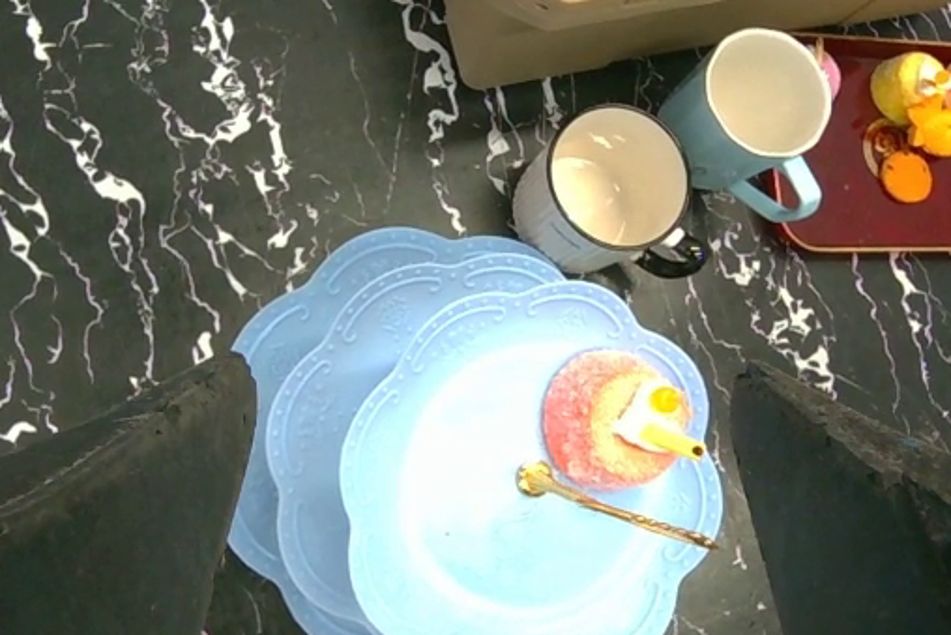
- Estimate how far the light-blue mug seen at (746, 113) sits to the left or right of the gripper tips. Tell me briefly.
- Around 14.9cm to the right.
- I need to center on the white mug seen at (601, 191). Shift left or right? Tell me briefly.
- Right, that's it.
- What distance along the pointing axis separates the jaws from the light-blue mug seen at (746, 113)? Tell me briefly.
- 30.2cm.
